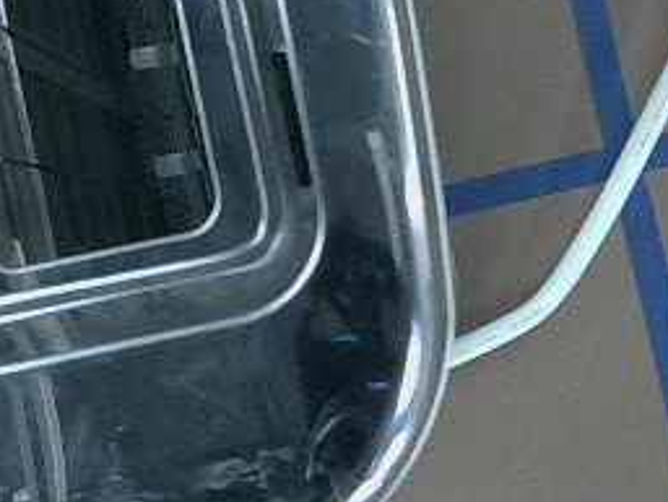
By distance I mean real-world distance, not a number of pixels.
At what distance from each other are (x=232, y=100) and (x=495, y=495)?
0.207 m

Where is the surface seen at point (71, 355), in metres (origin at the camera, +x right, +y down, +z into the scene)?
(-0.040, 0.016, 0.183)

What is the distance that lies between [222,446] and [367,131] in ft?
0.171

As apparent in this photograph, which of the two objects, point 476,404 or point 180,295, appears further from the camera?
point 476,404

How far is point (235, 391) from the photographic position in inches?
7.13

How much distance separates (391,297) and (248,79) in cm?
3.9

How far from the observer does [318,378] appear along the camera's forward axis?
0.591 feet

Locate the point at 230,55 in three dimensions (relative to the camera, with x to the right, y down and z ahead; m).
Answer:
(-0.016, -0.029, 0.184)

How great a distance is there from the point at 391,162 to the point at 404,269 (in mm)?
16

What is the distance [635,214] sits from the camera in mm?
354

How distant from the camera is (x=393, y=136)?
18.1cm

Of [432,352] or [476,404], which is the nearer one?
[432,352]

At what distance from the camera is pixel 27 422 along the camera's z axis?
18.4 cm

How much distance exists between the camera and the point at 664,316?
35.2 centimetres

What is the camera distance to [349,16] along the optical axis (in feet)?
0.598

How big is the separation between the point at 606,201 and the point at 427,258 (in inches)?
7.04

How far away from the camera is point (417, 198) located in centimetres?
18.1

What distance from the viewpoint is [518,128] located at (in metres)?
0.359

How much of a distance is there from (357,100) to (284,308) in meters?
0.033

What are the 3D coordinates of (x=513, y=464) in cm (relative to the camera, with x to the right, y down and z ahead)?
(5.3, 6.3, 35.6)
